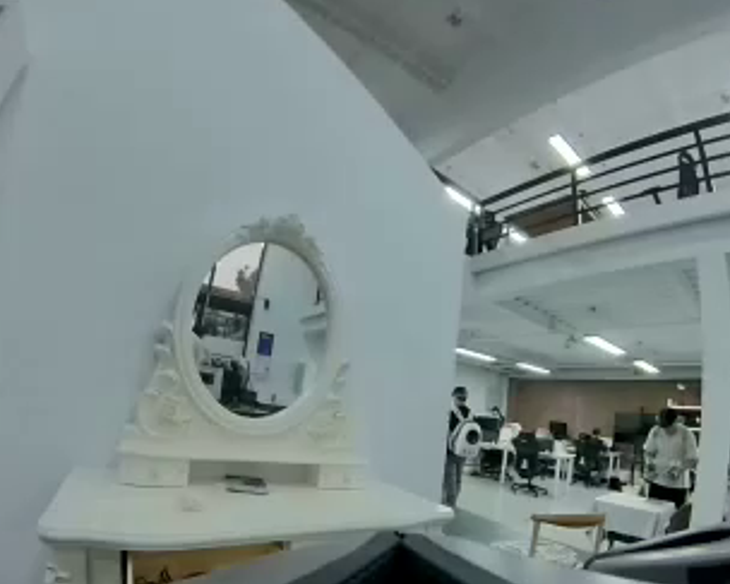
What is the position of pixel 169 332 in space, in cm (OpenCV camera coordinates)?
(-54.8, 10.0, 96.3)

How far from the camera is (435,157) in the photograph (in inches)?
205.94

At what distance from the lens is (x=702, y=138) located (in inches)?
104.30

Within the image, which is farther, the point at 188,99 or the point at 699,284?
the point at 699,284

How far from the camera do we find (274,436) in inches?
42.10

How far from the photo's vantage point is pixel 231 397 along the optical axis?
41.75 inches

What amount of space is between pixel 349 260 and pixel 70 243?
904mm

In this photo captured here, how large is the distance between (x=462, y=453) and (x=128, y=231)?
409.5 cm

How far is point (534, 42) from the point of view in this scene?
358.6 cm

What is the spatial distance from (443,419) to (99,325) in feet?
4.40

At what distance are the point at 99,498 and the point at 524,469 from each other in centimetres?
616.6

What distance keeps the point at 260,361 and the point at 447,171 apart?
5497 millimetres

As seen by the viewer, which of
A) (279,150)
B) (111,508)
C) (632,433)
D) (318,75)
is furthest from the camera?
(632,433)

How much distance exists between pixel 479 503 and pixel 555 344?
2.67 m

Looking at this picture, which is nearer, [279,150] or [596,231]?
[279,150]

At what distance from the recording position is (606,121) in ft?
13.45

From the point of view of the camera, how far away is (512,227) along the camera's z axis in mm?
4053

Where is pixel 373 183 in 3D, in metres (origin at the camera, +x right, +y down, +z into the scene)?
(0.031, -0.452, 1.524)

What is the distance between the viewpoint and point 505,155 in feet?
17.52

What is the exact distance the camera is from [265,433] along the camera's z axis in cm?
105.4

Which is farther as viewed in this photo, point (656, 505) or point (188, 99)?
point (656, 505)

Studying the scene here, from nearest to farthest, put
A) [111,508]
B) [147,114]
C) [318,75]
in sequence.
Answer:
[111,508]
[147,114]
[318,75]

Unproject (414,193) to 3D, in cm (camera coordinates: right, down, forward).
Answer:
(21.9, -45.4, 165.8)
